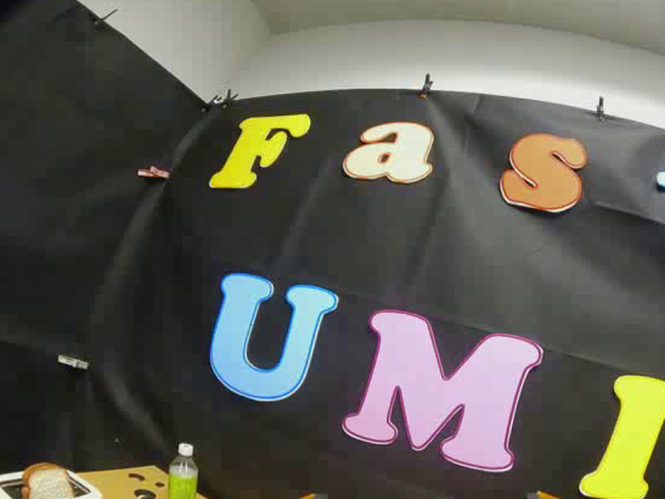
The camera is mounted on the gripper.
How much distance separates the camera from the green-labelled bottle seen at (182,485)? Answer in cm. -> The depth is 62.3 centimetres.
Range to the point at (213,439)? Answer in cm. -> The camera is 82.1 centimetres from the point at (213,439).
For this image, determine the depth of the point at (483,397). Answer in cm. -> Estimated at 63.0 centimetres.
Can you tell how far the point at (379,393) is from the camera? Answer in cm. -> The depth is 71.0 centimetres.
